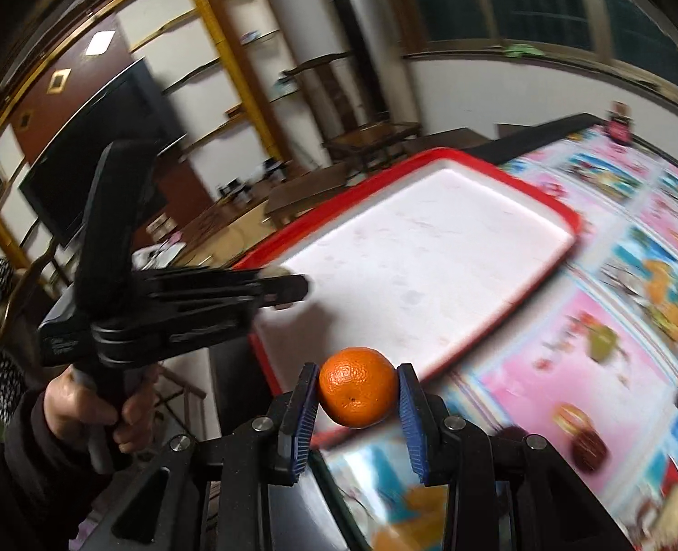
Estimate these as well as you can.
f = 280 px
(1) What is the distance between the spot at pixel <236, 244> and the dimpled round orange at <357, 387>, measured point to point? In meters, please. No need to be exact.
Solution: 1.69 m
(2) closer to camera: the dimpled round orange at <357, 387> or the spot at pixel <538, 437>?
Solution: The spot at pixel <538, 437>
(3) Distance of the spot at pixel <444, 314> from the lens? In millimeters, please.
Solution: 201 mm
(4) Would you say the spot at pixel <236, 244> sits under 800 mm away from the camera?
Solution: No
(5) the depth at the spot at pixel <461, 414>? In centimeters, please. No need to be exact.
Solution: 15 cm
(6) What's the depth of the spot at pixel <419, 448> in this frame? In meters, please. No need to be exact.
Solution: 0.07 m
